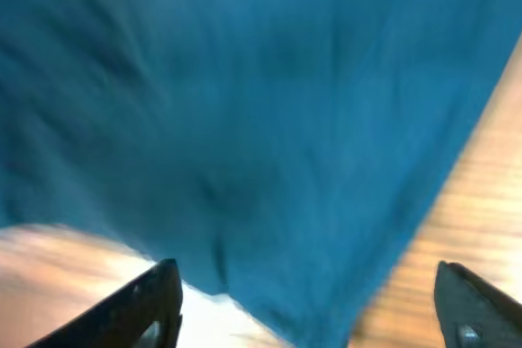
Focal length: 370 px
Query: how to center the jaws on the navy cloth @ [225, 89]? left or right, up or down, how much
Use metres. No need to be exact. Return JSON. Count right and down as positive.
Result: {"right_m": -0.05, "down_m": -0.02}
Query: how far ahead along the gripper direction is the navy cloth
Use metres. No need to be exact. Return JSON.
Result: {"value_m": 0.11}
